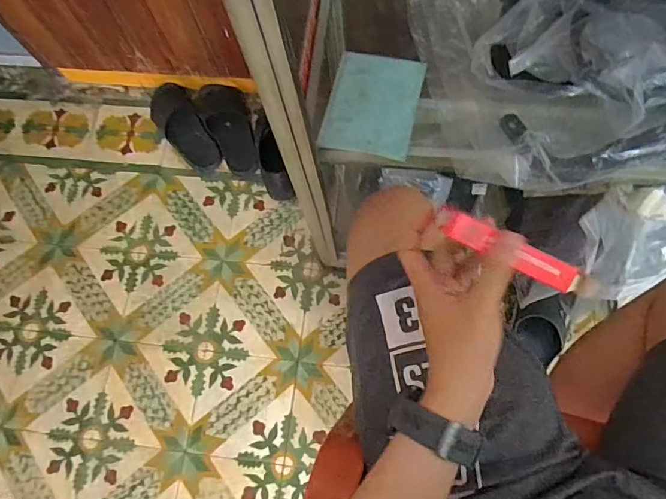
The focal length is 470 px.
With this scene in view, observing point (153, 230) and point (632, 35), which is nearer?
point (632, 35)

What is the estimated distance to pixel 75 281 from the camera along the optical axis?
1.04 metres

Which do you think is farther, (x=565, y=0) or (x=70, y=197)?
(x=70, y=197)

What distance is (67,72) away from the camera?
44.67 inches

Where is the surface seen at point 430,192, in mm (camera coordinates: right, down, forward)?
(190, -109, 897)

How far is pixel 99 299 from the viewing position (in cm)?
103.0

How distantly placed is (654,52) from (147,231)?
968 millimetres

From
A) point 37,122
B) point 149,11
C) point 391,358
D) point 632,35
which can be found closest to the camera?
point 391,358

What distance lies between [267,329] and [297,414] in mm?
184

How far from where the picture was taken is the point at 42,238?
3.457 ft

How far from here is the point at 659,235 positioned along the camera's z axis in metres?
0.81

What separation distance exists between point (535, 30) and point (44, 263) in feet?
3.45

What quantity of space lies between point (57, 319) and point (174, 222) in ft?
1.05

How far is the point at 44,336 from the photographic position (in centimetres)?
100.6

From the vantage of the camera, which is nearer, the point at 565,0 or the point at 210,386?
the point at 565,0

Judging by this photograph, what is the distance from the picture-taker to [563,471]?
0.40 meters

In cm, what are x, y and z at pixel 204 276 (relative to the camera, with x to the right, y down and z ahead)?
(-28.3, 5.9, 103.4)

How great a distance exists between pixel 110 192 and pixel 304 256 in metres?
0.48

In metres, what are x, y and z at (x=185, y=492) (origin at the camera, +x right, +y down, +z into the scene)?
(-0.285, 0.471, 0.910)

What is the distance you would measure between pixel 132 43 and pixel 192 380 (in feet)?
2.36

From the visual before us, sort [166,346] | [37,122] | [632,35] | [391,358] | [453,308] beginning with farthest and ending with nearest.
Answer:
1. [37,122]
2. [166,346]
3. [632,35]
4. [391,358]
5. [453,308]

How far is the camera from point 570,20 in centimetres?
55.2

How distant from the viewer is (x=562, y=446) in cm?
41.4
